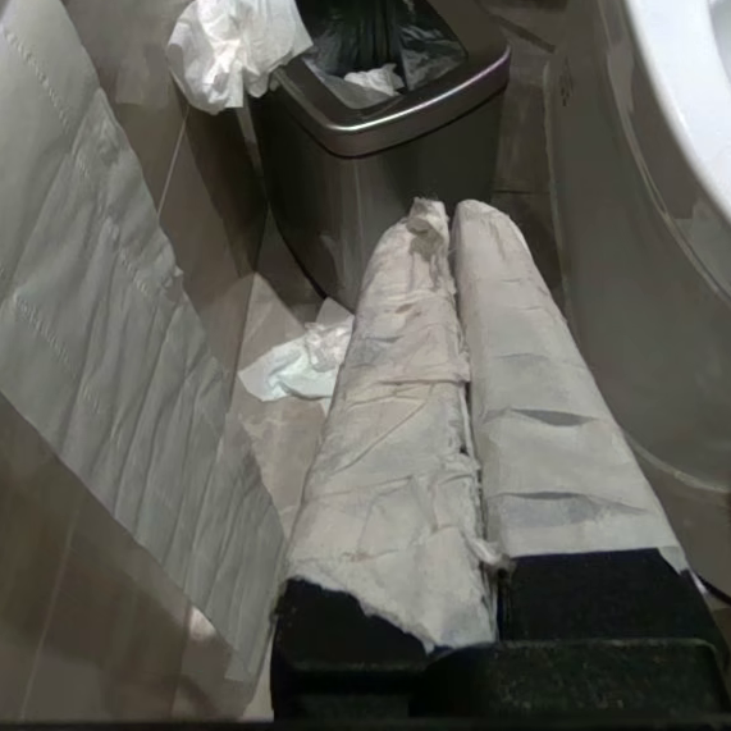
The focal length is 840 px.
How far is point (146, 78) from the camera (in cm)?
58.4
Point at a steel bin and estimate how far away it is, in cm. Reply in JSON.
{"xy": [379, 117], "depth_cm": 62.8}
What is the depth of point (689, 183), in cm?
44.4
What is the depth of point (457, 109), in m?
0.649
